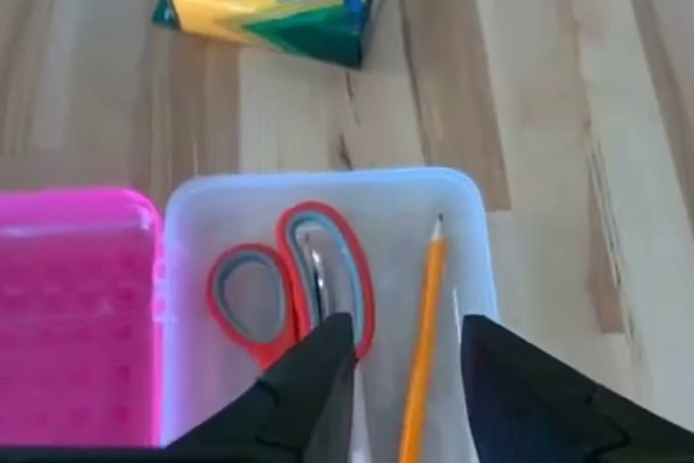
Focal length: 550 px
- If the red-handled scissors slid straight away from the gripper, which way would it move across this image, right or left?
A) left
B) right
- A
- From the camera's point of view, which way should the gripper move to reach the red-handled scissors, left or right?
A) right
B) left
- B
